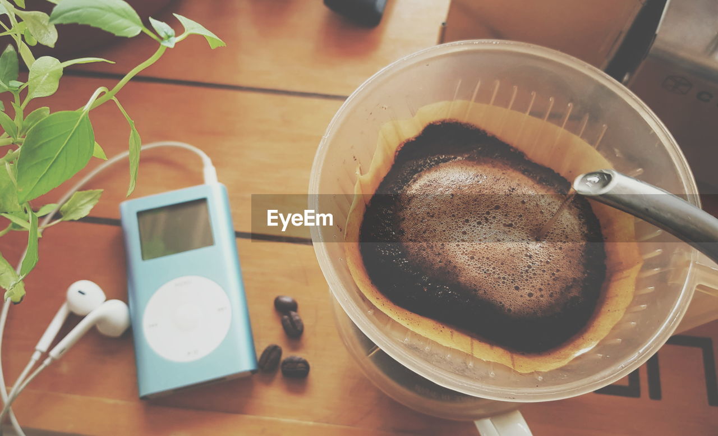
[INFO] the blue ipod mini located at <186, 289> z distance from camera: 284 millimeters
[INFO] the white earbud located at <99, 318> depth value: 276 millimeters
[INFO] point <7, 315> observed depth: 290 millimeters
